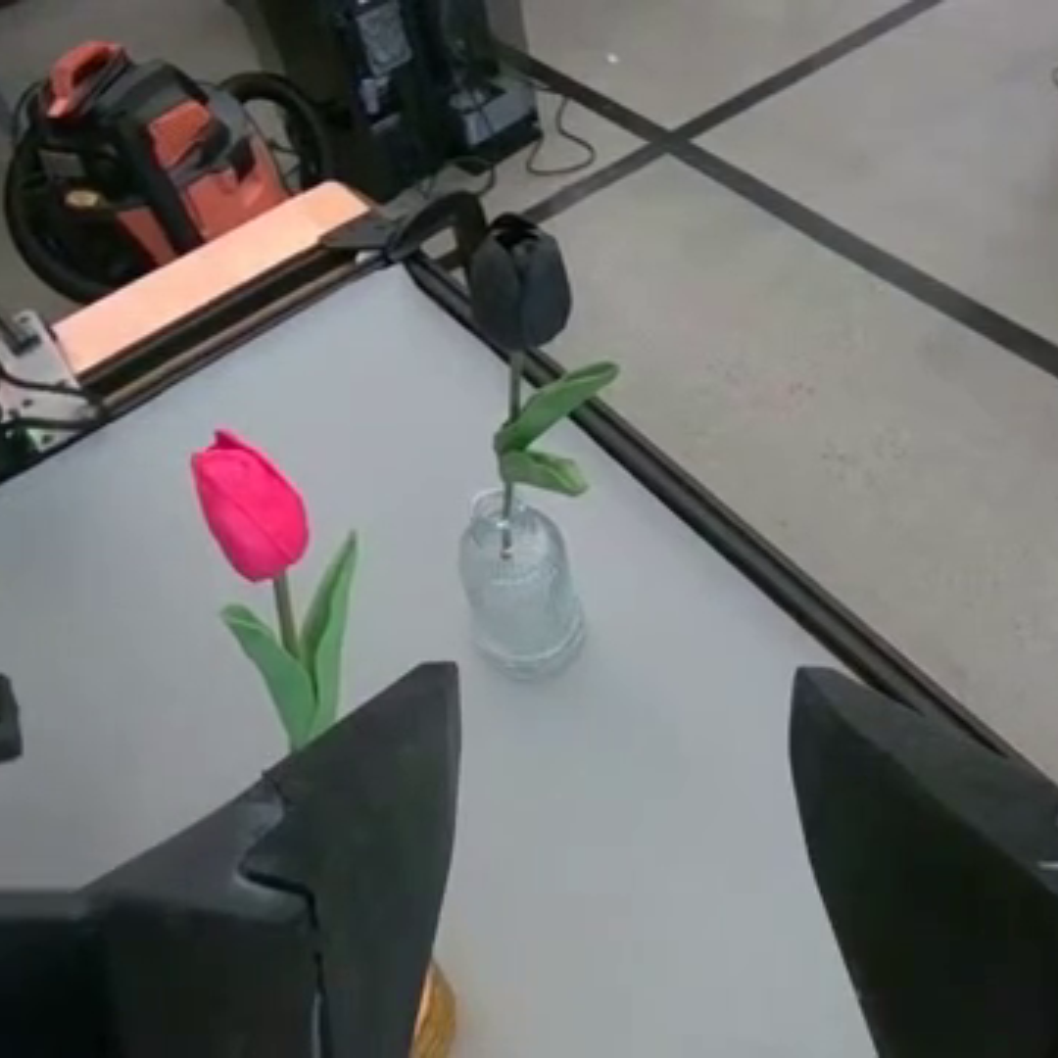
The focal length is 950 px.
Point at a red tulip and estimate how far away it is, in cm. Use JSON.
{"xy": [248, 495], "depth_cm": 27.8}
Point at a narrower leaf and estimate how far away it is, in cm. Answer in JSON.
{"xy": [548, 471], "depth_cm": 39.7}
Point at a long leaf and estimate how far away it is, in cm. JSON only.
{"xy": [324, 621], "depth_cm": 31.2}
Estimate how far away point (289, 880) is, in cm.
5.9
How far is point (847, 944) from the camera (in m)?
0.091
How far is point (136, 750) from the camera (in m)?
0.577
